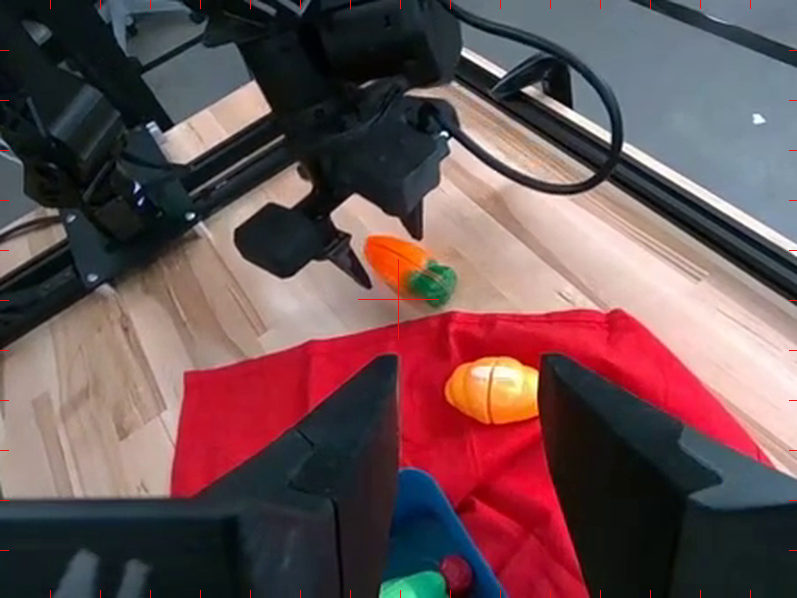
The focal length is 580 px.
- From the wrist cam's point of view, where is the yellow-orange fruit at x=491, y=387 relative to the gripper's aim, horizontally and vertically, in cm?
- Right: 3.4 cm; down: 14.2 cm
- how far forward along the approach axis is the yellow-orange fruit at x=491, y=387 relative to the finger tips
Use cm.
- Approx. 23.2 cm
